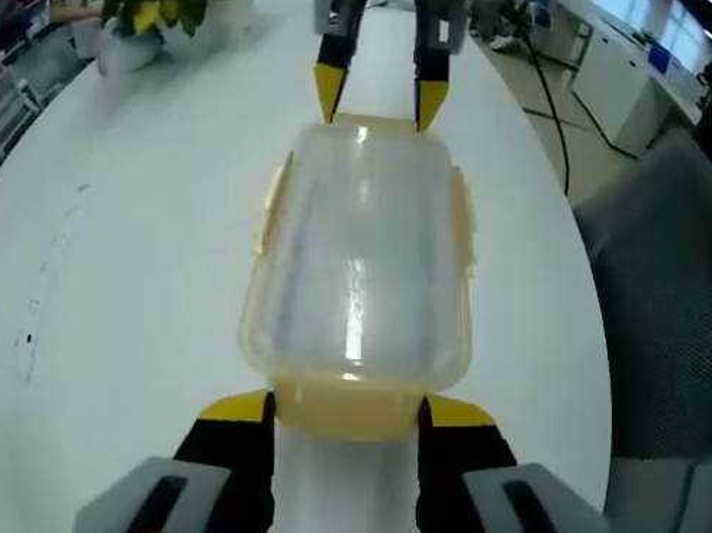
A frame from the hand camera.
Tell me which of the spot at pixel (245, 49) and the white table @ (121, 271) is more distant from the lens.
spot at pixel (245, 49)
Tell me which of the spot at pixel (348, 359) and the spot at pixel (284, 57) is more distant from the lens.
spot at pixel (284, 57)
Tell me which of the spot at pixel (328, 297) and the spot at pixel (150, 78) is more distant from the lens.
spot at pixel (150, 78)
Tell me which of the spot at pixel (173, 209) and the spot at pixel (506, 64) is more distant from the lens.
spot at pixel (506, 64)
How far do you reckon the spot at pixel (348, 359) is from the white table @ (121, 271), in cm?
23.1
